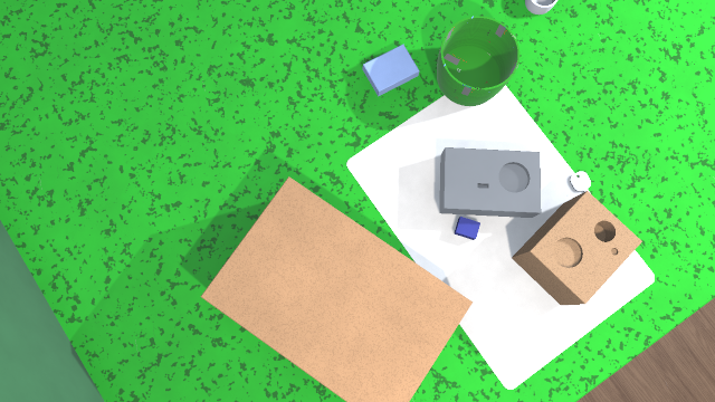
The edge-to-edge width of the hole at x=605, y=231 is 1.0 inches.
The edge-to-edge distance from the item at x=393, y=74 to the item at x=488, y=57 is 0.9 inches.
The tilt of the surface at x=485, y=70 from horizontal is 0°.
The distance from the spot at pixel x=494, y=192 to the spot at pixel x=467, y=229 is 2.2 inches.
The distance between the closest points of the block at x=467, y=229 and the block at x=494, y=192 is 0.2 inches.
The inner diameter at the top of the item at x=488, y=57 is 3.6 inches.
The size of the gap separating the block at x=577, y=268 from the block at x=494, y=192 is 0.6 inches.
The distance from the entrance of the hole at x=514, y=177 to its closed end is 0.3 inches.
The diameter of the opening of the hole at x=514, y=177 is 1.5 inches.
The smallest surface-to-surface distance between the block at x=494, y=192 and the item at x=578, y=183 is 1.9 inches.
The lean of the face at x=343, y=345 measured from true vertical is 90°.
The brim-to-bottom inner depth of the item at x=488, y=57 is 2.6 inches.
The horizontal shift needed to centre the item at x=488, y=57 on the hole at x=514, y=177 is 6.0 inches.
